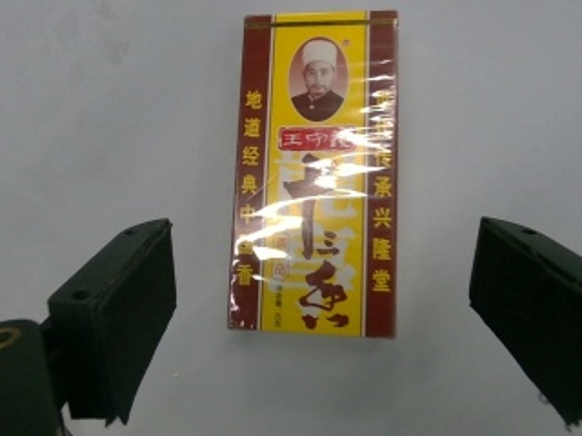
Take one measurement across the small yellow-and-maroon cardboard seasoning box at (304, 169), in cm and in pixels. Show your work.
Real size ≈ 5.7 cm
Edges: (237, 166), (395, 175)
Size in the image = √((395 − 237)² + (175 − 166)²) = 158 px
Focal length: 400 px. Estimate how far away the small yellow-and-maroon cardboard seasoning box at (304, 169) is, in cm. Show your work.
Depth = focal length × real size ÷ size in the image = 400 × 5.7 ÷ 158 = 14.4 cm
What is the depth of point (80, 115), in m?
0.181
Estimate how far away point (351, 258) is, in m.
0.137
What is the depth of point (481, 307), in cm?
9.7
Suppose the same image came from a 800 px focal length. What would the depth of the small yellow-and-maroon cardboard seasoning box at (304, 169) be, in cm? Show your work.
Depth = focal length × real size ÷ size in the image = 800 × 5.7 ÷ 158 = 28.9 cm
